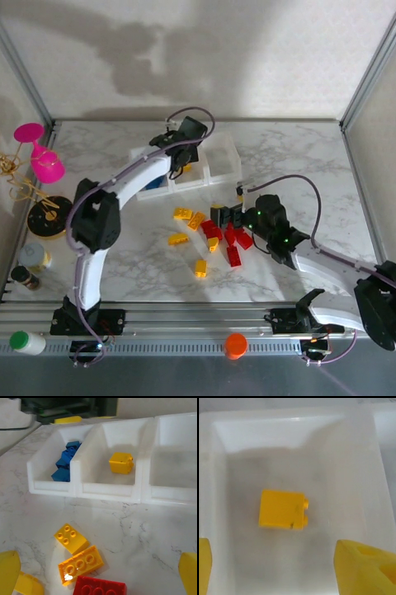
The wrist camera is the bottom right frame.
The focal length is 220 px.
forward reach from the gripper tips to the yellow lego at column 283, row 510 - 9.0 cm.
